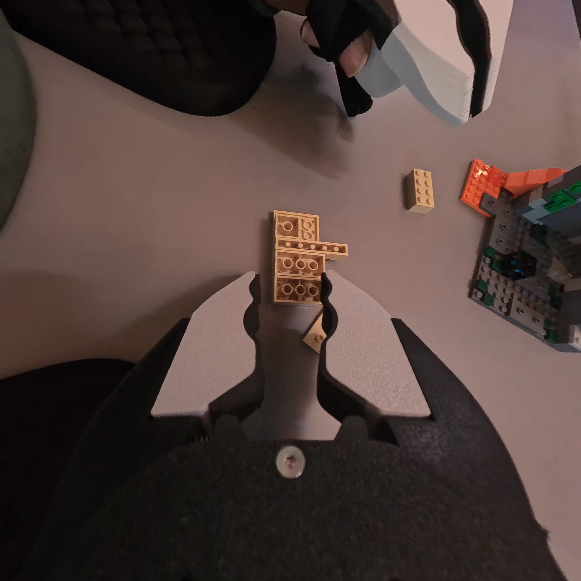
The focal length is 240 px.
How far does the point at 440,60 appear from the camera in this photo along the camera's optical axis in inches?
4.30

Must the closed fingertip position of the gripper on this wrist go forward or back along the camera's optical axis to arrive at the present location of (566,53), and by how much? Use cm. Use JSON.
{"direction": "forward", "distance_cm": 15.9}

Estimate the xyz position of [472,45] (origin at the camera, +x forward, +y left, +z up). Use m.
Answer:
(0.114, -0.085, 0.115)

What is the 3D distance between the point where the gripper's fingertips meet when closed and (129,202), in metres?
0.110

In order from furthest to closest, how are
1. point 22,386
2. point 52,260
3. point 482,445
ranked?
point 52,260, point 22,386, point 482,445

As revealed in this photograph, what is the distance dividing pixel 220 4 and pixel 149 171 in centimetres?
13.3

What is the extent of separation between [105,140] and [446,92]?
19.5cm

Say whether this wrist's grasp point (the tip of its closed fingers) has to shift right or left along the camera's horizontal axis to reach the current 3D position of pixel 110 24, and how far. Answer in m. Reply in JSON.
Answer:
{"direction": "left", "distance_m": 0.111}

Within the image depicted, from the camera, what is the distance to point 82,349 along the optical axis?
0.424ft

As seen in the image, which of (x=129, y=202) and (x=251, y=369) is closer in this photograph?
(x=251, y=369)

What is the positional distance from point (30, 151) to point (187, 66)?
0.108 meters

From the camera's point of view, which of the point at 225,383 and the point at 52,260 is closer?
the point at 225,383

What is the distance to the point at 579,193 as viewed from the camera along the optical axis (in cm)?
18.1

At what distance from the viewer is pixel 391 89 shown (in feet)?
0.469

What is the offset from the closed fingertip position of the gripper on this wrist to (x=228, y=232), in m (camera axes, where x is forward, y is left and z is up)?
(0.016, 0.041, 0.030)

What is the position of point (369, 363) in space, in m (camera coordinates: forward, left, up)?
(0.075, -0.024, -0.022)

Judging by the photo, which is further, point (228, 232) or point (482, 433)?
point (228, 232)

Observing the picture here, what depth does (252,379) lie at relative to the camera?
0.071m

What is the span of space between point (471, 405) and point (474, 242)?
19.2 cm

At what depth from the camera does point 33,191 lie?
0.140 metres

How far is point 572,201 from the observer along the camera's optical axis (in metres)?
0.187

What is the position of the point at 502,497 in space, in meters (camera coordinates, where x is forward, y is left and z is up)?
(0.048, -0.042, -0.041)

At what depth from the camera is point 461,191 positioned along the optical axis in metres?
0.215

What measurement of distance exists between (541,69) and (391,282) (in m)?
0.348

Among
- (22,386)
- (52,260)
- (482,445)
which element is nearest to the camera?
(482,445)

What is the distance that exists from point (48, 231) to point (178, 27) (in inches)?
6.09

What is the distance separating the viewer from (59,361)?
0.126 meters
